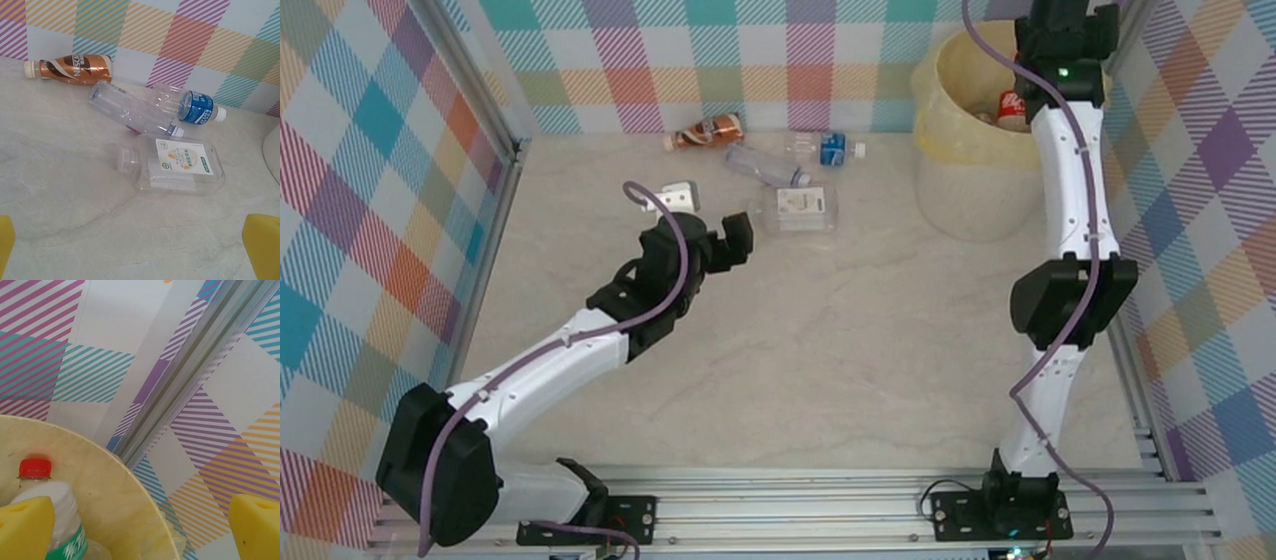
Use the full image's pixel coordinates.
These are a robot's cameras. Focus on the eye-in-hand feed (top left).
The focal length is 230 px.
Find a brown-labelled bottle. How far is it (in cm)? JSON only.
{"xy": [67, 68], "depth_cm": 42.7}
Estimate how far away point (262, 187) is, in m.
0.432
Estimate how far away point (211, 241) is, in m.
0.336
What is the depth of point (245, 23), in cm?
43.4
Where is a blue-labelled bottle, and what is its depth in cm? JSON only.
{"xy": [191, 106], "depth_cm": 44.3}
